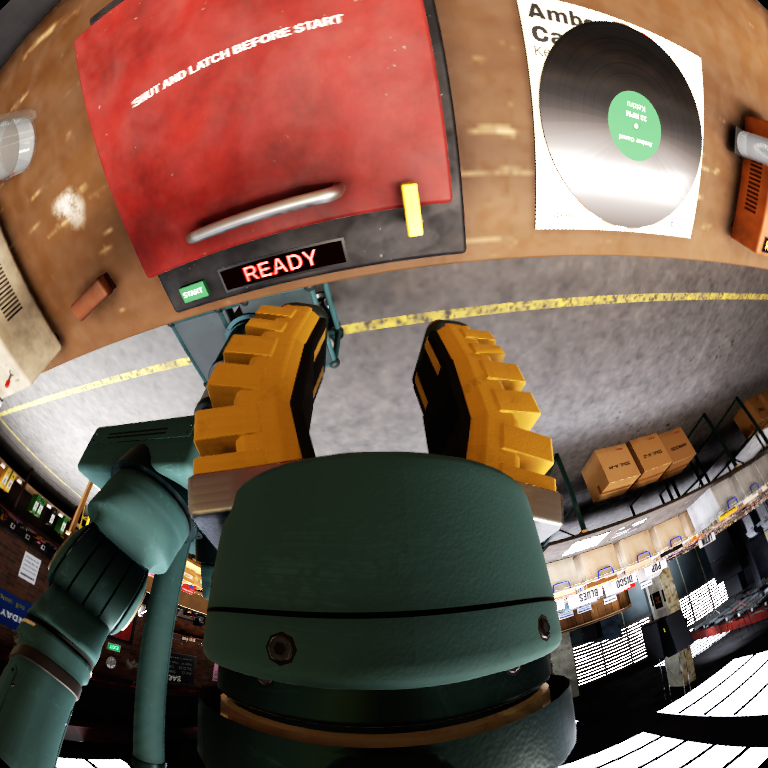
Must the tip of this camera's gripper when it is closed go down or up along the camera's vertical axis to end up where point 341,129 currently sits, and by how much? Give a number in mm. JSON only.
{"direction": "up", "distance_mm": 204}

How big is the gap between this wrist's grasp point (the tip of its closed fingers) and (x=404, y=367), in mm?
1512

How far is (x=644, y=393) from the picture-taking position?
1840 millimetres

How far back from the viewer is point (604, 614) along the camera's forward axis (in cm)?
402.9

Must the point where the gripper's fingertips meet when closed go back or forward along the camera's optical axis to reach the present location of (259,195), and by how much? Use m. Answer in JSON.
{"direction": "forward", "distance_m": 0.126}

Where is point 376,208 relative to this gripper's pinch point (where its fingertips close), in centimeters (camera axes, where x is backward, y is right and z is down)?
(-14.4, -0.3, -15.0)

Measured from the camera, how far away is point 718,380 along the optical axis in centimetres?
179.1

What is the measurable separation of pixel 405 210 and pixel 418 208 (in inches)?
0.45

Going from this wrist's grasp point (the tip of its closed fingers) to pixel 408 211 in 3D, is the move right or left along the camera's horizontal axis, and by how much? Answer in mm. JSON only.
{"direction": "right", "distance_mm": 25}

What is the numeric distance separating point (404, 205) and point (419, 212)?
0.01 m

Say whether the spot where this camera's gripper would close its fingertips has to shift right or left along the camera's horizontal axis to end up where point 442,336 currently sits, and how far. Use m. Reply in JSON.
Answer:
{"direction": "right", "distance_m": 0.024}

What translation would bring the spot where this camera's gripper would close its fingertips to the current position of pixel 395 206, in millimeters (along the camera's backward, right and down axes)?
(-143, 14, -152)

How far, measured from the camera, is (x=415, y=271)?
127.3 cm

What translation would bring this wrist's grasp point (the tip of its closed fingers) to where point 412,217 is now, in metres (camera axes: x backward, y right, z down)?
(-0.138, 0.029, -0.137)

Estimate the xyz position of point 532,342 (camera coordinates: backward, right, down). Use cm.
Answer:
(-153.1, 76.3, -21.3)

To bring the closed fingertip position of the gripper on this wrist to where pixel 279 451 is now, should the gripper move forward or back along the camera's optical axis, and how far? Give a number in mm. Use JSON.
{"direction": "back", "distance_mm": 54}

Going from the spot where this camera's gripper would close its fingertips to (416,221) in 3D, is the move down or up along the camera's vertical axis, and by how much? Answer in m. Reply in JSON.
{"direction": "up", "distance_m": 0.135}

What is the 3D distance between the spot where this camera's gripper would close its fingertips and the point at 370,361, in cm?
147.9

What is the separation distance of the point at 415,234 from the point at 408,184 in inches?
1.84

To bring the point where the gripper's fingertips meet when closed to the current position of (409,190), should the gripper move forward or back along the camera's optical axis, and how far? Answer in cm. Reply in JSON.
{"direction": "forward", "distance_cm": 12.1}
